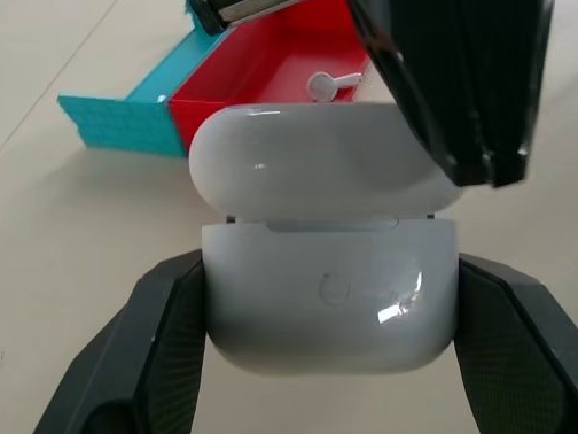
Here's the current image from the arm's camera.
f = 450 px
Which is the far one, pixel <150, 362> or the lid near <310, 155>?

The lid near <310, 155>

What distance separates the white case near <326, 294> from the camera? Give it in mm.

83 millimeters

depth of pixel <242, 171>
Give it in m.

0.083 meters

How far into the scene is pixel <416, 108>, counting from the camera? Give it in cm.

6.4 centimeters

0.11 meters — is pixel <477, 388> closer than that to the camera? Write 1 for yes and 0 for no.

1

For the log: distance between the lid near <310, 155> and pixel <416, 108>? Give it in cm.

2.3 centimeters

